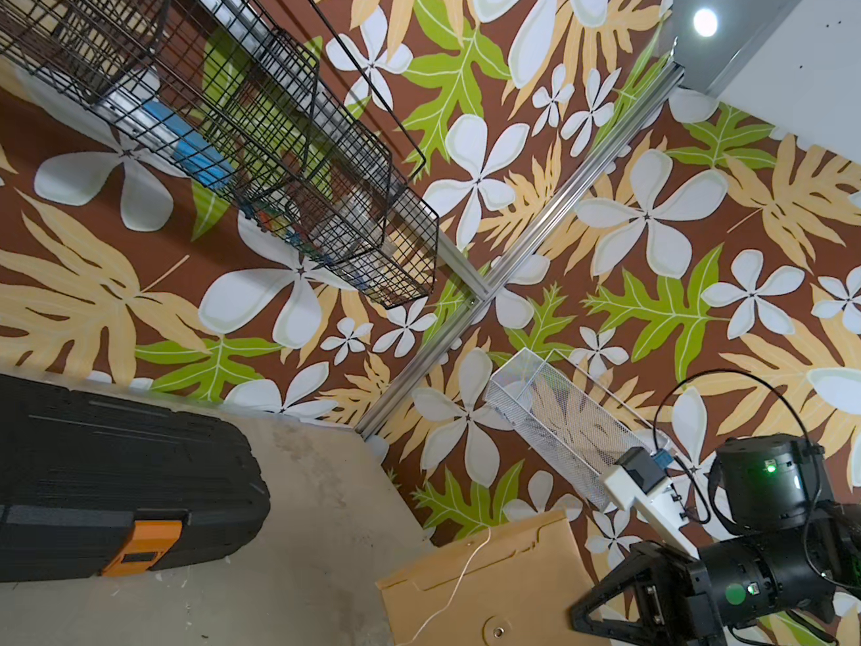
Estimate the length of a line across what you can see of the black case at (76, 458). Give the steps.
Actual size ~ 13.8 cm
Edges: (75, 391), (78, 577)
Size in the image = sqrt((78 - 75)**2 + (577 - 391)**2) = 186 px
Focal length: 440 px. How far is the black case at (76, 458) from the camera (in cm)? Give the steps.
Depth = focal length * actual size / size in the image = 440 * 13.8 / 186 = 32.6 cm
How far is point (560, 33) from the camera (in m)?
0.631
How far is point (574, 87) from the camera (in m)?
0.719
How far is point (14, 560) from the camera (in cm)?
28.6
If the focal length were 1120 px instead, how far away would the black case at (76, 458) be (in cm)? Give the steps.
Depth = focal length * actual size / size in the image = 1120 * 13.8 / 186 = 83.1 cm
